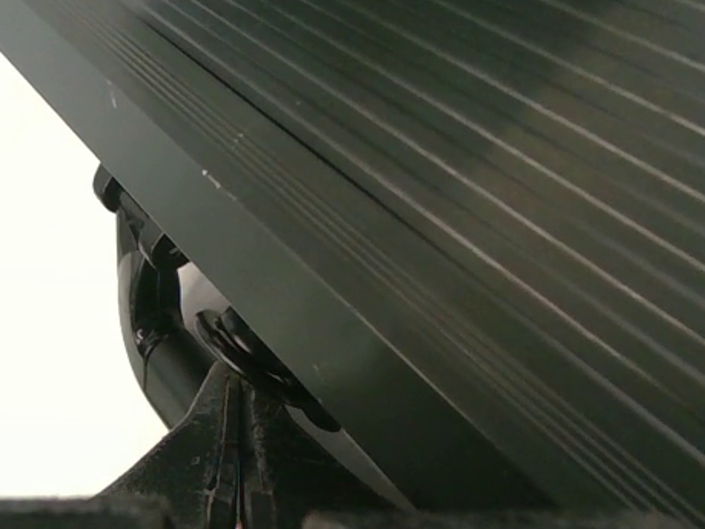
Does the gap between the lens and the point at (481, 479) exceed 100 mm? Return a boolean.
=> false
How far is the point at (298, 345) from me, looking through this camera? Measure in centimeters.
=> approx. 7.9 cm
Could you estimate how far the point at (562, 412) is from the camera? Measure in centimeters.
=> approx. 6.4 cm
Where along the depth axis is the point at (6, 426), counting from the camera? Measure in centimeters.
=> approx. 21.8 cm
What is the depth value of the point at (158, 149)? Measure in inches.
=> approx. 3.7 in
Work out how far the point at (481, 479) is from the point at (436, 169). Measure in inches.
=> approx. 1.3 in
